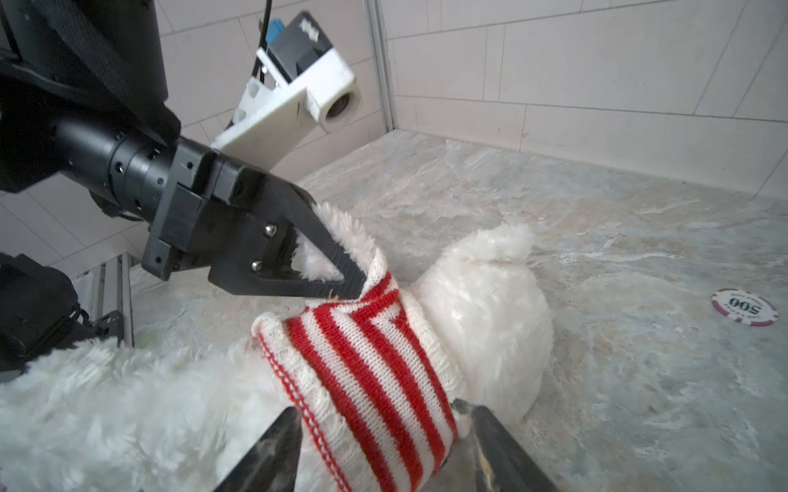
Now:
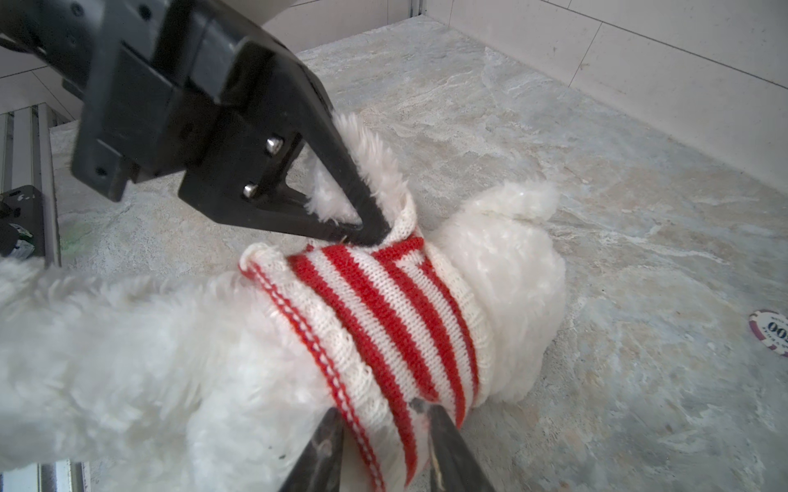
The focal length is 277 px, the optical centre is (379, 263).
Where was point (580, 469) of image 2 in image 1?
[572, 460]
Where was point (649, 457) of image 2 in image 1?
[638, 440]
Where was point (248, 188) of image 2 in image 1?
[254, 264]
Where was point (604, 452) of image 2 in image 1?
[593, 442]
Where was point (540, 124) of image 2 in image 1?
[497, 184]
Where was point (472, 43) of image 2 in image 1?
[435, 139]
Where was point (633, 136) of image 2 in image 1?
[576, 175]
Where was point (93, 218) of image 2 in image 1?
[158, 325]
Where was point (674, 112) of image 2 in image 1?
[606, 151]
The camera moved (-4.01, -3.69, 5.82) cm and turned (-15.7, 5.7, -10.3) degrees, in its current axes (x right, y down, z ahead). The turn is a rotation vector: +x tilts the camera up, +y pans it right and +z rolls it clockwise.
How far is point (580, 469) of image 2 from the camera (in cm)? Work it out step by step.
Same point in image 1: (572, 460)
Lens distortion: small, but non-square pixels can throw off triangulation
Depth: about 19.1 cm
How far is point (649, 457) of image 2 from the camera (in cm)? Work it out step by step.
Same point in image 1: (638, 440)
Lens distortion: small, but non-square pixels can throw off triangulation
Depth: about 19.5 cm
